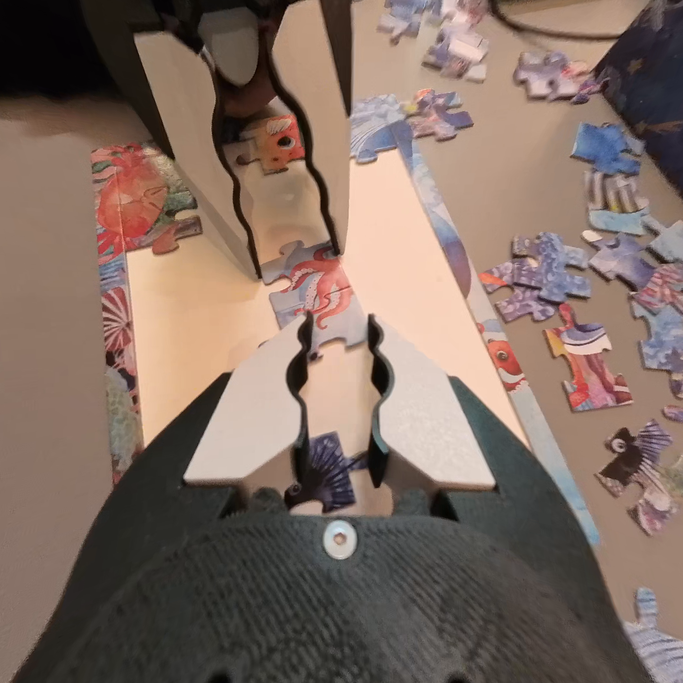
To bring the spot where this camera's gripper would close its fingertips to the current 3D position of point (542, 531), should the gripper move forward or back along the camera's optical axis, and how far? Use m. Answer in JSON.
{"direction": "back", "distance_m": 0.098}

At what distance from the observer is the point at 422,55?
0.751 ft

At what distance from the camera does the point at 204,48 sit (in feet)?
0.447

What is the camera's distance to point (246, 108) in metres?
0.176

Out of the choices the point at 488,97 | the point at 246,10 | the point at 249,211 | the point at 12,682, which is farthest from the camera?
the point at 488,97

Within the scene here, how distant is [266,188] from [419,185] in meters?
0.102

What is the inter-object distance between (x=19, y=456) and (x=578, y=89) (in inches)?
16.86

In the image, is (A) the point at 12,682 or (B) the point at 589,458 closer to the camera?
(A) the point at 12,682

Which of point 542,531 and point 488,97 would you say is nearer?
point 542,531

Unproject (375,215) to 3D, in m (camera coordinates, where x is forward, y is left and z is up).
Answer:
(0.186, -0.022, 0.082)

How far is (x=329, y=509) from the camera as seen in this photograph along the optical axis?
0.137 metres

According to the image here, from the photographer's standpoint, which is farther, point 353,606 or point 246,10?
point 246,10

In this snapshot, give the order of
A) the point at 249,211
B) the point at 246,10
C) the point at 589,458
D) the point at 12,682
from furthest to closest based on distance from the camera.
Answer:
the point at 249,211 > the point at 589,458 > the point at 246,10 > the point at 12,682

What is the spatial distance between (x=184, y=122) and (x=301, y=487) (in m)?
0.173

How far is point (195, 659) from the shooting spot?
0.125 ft

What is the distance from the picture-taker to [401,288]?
0.172 meters

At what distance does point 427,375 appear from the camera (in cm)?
9.3

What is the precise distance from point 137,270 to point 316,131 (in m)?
0.129

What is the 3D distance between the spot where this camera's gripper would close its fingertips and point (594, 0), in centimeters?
37.4

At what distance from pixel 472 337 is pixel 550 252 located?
3.10 inches

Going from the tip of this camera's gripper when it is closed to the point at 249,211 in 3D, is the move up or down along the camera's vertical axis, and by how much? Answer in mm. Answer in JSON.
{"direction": "up", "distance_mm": 69}

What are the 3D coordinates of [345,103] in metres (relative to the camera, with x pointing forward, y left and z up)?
(0.134, -0.002, 0.111)

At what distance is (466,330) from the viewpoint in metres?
0.165

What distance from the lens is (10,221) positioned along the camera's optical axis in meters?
0.179

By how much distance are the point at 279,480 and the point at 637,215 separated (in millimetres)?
269

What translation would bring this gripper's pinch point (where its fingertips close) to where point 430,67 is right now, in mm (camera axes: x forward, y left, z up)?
(73, -70, 201)

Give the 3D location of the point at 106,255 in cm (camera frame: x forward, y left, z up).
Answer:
(17.4, 14.2, 5.2)
